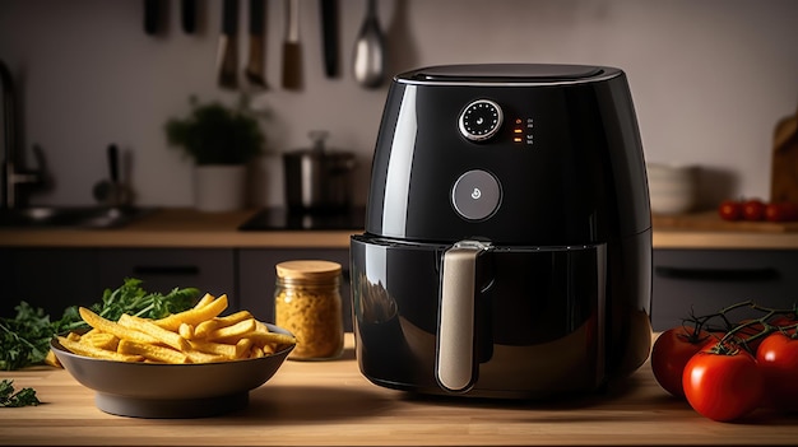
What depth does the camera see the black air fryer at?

around 170 centimeters

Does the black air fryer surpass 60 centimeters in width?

no

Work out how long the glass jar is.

around 10 centimeters

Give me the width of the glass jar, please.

around 7 centimeters

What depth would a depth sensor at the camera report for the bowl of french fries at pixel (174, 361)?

around 164 centimeters

